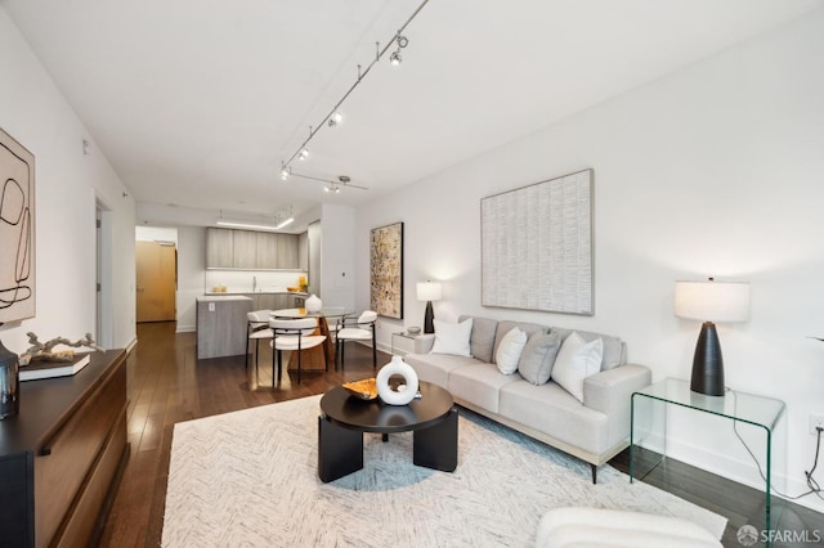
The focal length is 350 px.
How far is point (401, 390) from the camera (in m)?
2.293
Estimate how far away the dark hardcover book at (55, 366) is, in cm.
168.7
